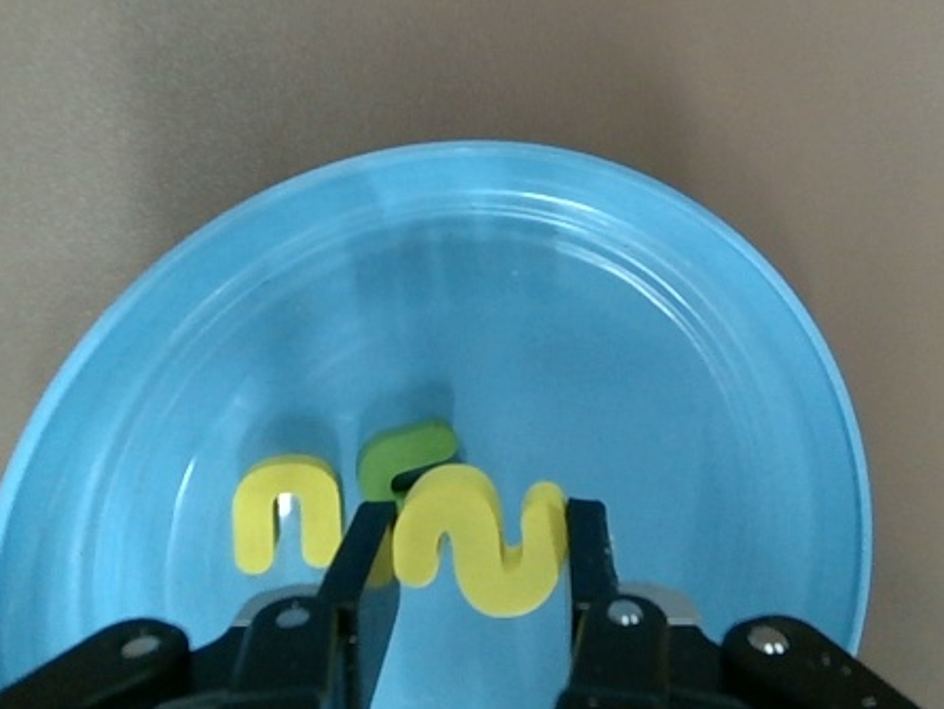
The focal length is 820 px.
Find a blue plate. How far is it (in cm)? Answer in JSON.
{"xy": [534, 297], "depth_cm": 19.8}
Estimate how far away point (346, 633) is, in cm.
12.3
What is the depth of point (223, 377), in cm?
18.0
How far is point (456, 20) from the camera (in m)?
0.20
